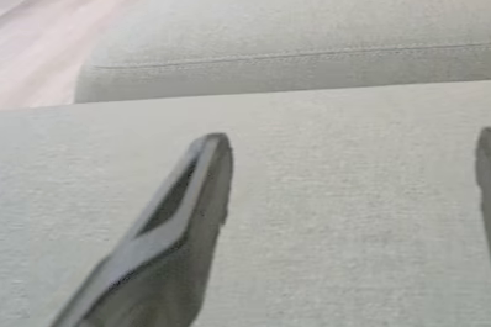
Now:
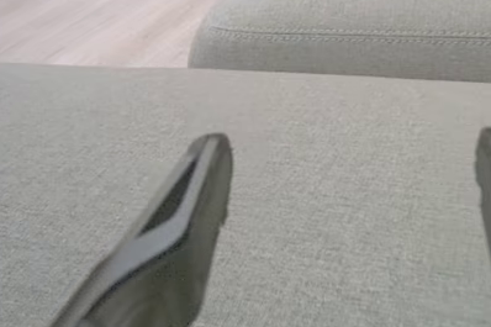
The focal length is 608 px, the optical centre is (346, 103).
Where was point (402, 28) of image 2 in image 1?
[264, 51]
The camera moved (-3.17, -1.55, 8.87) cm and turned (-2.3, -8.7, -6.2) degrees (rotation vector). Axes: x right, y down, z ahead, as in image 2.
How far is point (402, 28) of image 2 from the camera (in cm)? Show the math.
Same point in image 1: (264, 51)
Lens distortion: small
With the camera's turn undone = (264, 51) rotated by (2.3, 8.7, 6.2) degrees = (364, 23)
Disparity in x = 364 - 402 = -38 px
Pixels from centre = 364 - 346 = 18 px
Depth = (focal length * move right - pixels from centre * move ahead) / disparity = (608 * (-3.17) - 18 * 8.87) / (-38) = (-1927.36 - 159.66) / (-38) = -2087.02 / (-38) = 54.9 cm
